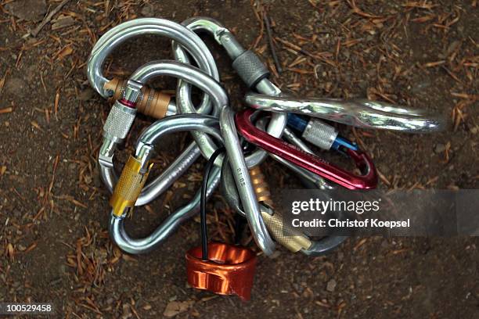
To grasp the orange anodized metal at column 222, row 270, the gripper must open about five centimetres.
In camera coordinates, the black cord at column 203, row 202 has a depth of fifty-five centimetres.
The distance from the camera to the silver carabiner at column 351, row 112 is fifty-four centimetres.
